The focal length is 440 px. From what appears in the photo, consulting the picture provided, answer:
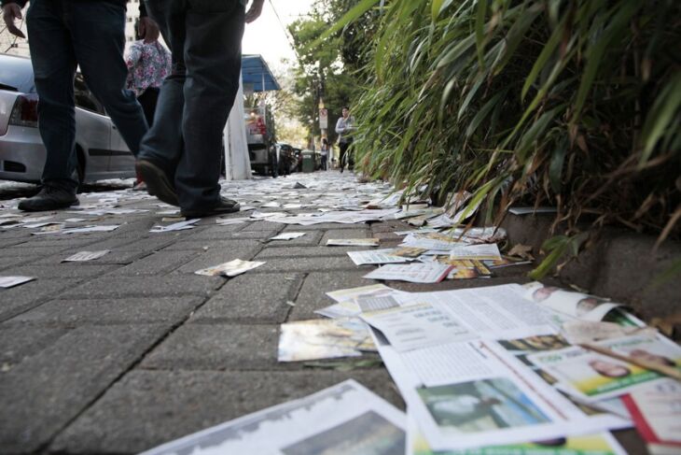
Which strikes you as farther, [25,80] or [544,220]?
[25,80]

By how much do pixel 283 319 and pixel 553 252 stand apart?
61cm

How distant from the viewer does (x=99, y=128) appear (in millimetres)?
4582

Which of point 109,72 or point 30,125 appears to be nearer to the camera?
point 109,72

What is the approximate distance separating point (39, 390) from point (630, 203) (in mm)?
1178

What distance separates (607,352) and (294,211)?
229cm

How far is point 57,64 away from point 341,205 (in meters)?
2.00

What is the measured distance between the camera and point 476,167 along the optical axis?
5.32ft

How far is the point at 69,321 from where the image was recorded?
984 mm

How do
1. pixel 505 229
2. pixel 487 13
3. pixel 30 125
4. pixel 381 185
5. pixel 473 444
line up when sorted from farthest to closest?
pixel 381 185 > pixel 30 125 > pixel 505 229 > pixel 487 13 > pixel 473 444

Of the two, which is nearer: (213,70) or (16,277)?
(16,277)

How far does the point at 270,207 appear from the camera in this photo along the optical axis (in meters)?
3.05

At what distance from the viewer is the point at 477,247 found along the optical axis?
4.81ft

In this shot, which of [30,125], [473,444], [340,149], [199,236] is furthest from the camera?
[340,149]

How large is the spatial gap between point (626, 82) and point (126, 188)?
5972 mm

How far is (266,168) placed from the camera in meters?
10.3

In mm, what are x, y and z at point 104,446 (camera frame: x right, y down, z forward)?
(-301, 279, 558)

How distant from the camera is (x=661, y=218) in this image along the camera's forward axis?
2.91 feet

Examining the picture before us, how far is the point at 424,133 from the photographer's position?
1972mm

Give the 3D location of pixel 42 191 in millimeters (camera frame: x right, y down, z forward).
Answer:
(-2077, -247, 3045)

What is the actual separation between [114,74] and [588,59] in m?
2.79

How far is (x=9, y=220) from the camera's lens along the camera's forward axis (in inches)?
106

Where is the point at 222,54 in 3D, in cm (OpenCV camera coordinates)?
(-58, -85, 216)
